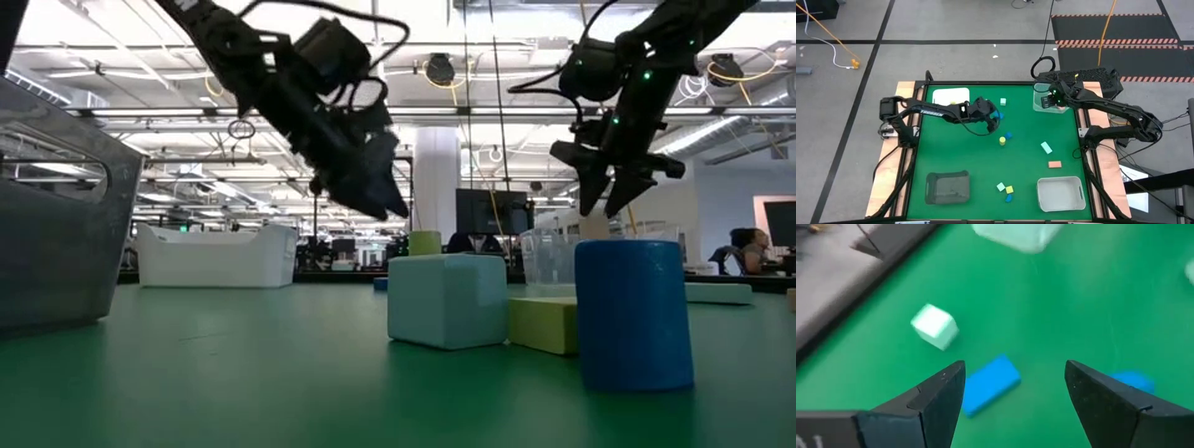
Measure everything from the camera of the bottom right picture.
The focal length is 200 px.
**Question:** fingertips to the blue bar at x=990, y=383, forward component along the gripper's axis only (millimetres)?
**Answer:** About 63 millimetres along the axis.

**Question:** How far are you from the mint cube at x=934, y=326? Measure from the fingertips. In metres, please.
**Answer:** Estimated at 0.118 metres.

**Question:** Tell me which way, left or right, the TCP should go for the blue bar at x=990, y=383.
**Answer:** That's left.

